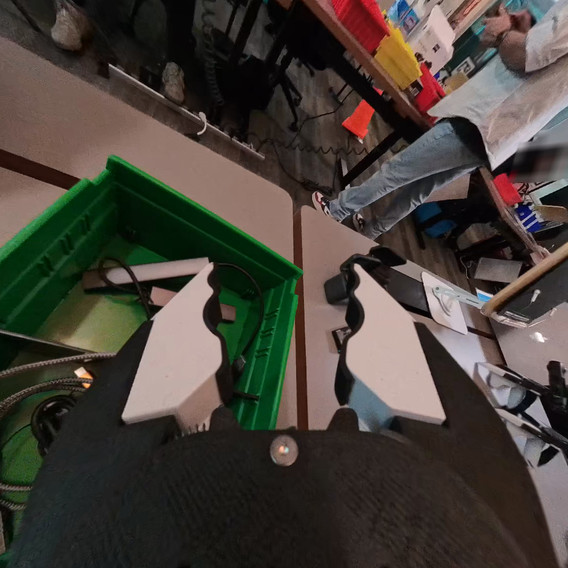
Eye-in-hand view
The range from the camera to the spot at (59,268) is 20 centimetres.
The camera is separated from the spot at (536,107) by 103 centimetres.
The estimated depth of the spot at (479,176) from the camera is 241 centimetres.
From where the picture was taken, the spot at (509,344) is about 88 centimetres away.
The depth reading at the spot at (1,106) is 26 centimetres.
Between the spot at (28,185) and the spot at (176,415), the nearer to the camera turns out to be the spot at (176,415).
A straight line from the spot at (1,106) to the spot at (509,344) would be 136 centimetres long.
